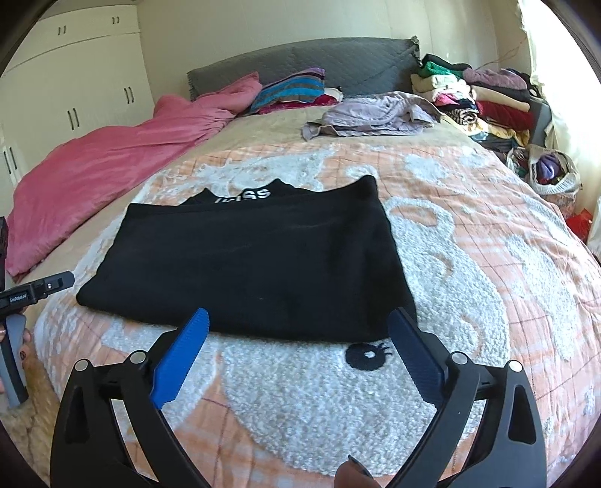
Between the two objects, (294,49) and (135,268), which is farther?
(294,49)

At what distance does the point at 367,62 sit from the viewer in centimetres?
144.2

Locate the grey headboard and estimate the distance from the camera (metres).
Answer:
(338,59), 1.478 metres

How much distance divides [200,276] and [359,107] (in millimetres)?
777

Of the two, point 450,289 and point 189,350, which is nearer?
point 189,350

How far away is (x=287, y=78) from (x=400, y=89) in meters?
0.97

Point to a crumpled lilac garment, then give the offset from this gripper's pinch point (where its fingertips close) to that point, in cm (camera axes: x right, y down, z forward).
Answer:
(379, 112), offset (29.0, -51.5, 56.3)

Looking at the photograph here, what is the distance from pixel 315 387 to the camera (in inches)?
5.67

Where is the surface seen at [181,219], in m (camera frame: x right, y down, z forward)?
(-0.195, -0.044, 0.347)

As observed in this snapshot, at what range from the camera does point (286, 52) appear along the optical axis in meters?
1.53

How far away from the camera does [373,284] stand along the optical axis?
0.20 m

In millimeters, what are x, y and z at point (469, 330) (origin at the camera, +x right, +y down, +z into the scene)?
(146, 73, 147)

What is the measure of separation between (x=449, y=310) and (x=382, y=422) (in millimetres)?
113

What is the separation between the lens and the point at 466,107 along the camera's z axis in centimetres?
103.5

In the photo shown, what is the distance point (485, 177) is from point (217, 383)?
1.888ft

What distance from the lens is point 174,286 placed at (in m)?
0.22

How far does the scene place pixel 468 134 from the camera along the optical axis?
1.10 metres

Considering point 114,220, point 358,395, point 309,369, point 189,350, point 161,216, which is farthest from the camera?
point 114,220

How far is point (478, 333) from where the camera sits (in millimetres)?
142
